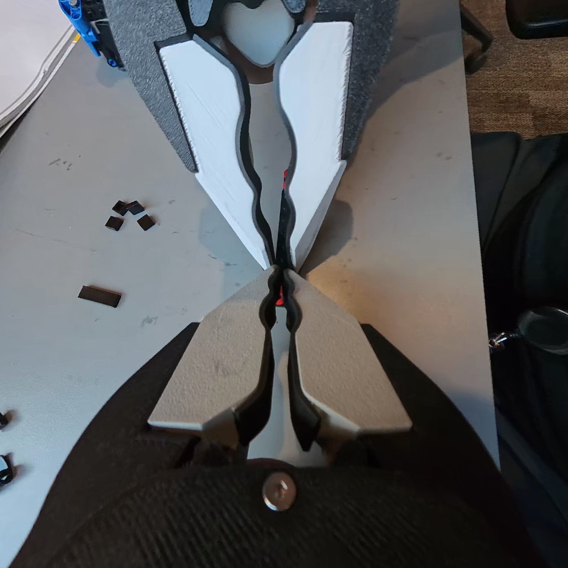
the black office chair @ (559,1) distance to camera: 23.8 centimetres.
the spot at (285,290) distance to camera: 12.5 centimetres.
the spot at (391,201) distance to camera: 17.3 centimetres.
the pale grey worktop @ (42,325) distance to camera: 16.1 centimetres.
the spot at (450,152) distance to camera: 18.1 centimetres.
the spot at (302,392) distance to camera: 7.1 centimetres.
